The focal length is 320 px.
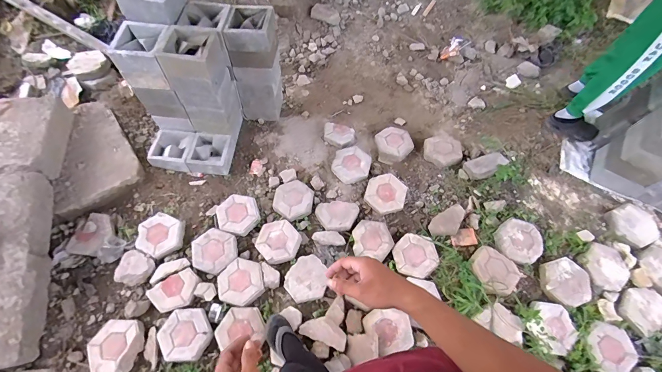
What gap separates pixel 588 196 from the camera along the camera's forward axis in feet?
5.385

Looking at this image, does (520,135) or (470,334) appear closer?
(470,334)

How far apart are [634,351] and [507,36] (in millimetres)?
1788

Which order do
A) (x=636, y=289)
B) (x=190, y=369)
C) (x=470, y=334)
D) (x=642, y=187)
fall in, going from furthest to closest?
(x=642, y=187) → (x=636, y=289) → (x=190, y=369) → (x=470, y=334)

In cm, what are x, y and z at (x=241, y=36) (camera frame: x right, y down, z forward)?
(-39.9, -66.7, 140.9)

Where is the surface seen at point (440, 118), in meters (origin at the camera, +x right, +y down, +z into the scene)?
(0.652, -0.403, 1.882)

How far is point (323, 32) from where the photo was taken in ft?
7.215

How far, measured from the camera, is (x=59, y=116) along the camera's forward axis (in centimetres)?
157.9

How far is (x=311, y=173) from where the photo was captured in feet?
5.537

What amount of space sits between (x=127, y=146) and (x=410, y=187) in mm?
1507

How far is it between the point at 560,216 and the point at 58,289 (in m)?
2.385

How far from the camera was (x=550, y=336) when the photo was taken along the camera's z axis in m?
1.274

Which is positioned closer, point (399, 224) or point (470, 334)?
point (470, 334)

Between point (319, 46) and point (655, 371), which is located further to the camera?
point (319, 46)

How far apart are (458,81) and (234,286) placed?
1.773 metres

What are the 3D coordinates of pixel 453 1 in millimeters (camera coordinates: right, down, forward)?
(849, -1281, 2203)

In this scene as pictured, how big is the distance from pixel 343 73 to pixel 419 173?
857 mm

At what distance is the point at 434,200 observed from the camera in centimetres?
164.3

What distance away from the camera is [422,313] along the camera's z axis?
443 mm

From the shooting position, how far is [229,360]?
459mm

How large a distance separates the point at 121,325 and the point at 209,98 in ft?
3.492

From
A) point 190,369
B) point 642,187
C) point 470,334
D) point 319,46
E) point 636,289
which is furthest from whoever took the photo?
point 319,46

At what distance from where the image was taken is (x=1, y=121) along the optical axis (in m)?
1.472
